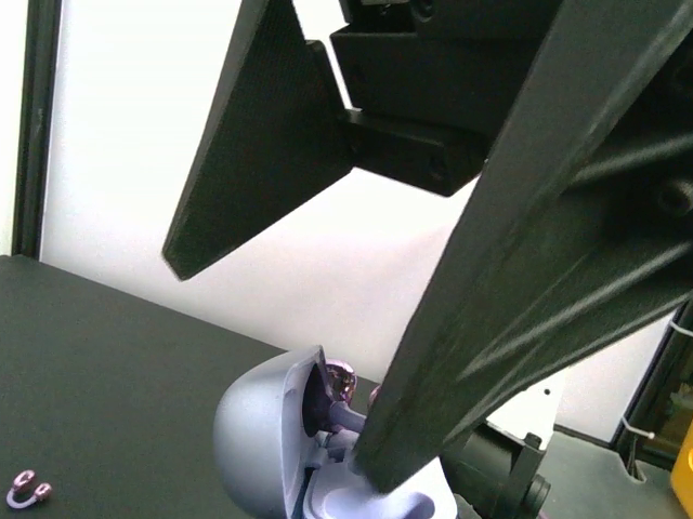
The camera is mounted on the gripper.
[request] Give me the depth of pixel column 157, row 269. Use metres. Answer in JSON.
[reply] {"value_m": 0.776}
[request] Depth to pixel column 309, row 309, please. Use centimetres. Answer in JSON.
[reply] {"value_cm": 72.9}
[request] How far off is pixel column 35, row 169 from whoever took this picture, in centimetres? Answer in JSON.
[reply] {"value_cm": 78.4}
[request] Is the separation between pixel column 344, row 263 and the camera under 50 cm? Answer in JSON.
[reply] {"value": false}
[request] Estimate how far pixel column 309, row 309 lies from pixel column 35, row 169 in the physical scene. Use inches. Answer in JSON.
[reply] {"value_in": 19.6}
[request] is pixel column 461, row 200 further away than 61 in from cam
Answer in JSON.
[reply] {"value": false}
